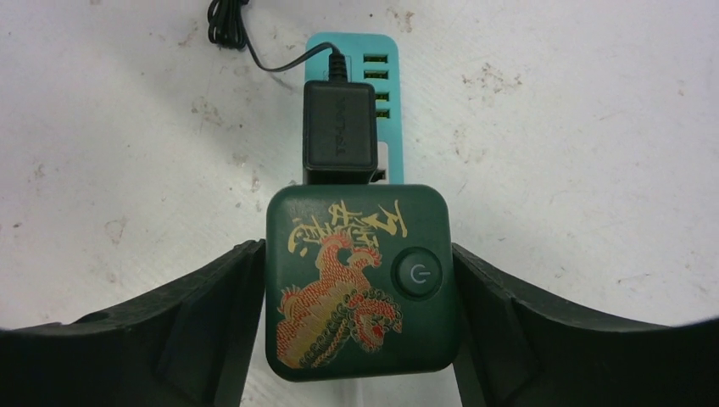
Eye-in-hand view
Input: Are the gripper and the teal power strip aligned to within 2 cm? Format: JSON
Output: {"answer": false}
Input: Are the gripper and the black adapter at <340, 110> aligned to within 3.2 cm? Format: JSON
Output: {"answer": false}
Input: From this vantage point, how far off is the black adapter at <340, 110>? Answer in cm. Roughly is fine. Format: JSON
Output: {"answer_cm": 12}
